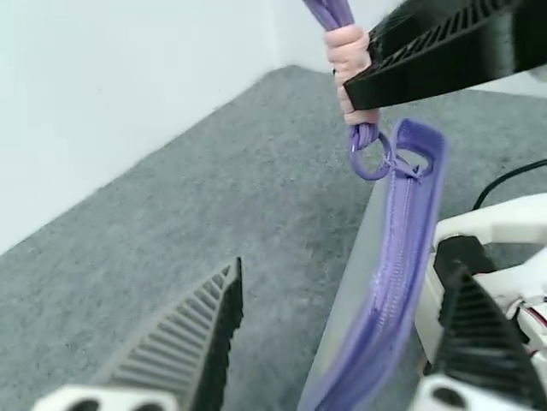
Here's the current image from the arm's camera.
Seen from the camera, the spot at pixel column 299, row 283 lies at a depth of 399 mm.
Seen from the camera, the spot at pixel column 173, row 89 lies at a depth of 664 mm.
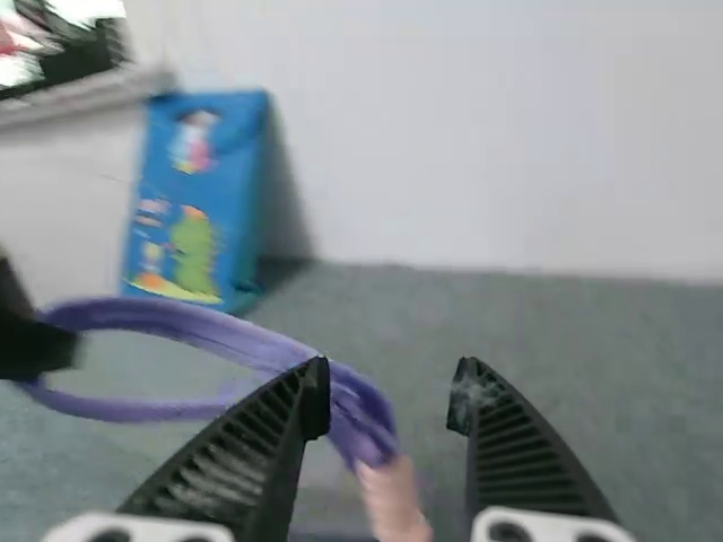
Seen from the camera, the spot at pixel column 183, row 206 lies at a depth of 605 mm.
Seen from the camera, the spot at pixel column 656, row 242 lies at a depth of 440 mm.
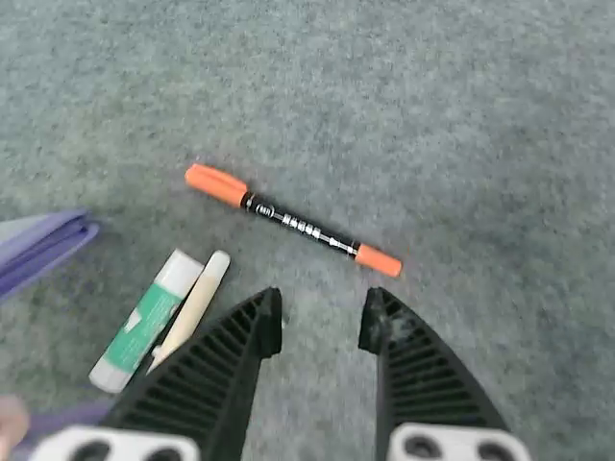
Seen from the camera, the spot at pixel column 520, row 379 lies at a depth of 227 mm.
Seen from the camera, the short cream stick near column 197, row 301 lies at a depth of 241 mm.
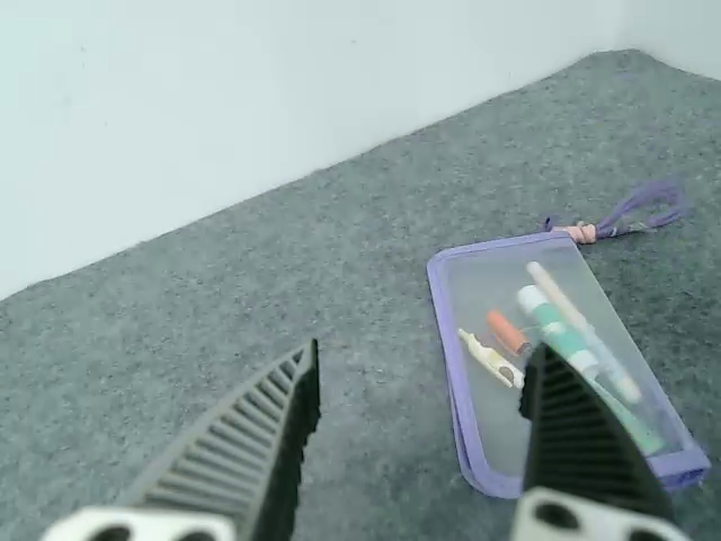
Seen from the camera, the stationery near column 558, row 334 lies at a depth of 366 mm.
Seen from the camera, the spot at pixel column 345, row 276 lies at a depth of 458 mm.
